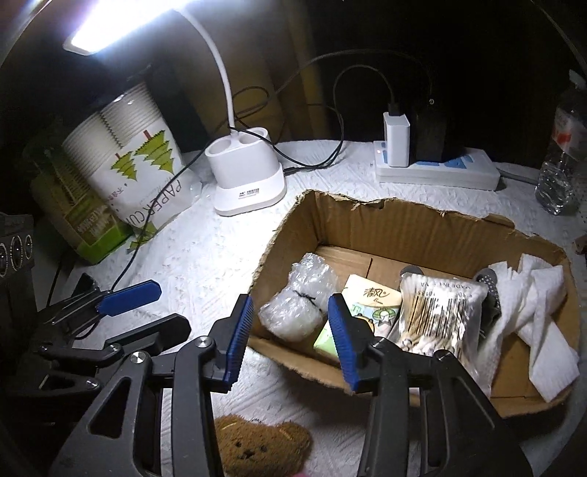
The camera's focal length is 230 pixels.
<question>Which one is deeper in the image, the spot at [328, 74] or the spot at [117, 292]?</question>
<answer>The spot at [328, 74].</answer>
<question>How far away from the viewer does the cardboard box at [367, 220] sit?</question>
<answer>About 0.180 m.</answer>
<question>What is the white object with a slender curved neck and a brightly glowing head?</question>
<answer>It is a desk lamp.</answer>
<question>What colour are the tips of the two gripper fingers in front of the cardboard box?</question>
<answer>The tips of the gripper fingers are blue.</answer>
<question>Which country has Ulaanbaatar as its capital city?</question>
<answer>Ulaanbaatar is the capital city of Mongolia.</answer>
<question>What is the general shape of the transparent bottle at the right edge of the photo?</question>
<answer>Roughly cylindrical</answer>
